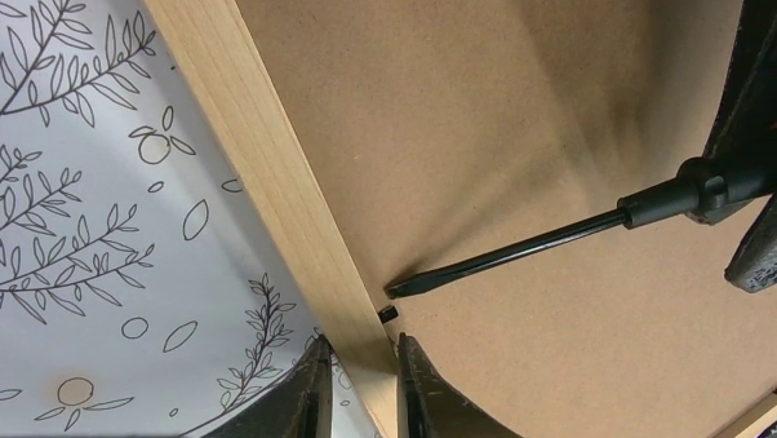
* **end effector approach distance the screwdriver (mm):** 18
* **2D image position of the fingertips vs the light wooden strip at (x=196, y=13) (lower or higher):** lower
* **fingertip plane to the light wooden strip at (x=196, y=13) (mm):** 21
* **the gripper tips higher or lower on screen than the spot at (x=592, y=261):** lower
